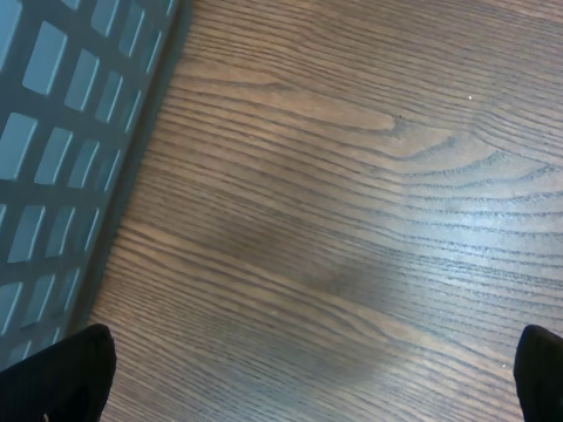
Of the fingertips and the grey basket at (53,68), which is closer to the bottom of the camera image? the fingertips
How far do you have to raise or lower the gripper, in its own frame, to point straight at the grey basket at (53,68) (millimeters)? 58 millimeters up
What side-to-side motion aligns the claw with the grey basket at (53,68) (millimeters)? 101 millimeters to the left
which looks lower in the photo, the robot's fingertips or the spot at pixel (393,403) the spot at pixel (393,403)
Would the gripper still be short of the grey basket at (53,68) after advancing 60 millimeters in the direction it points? yes
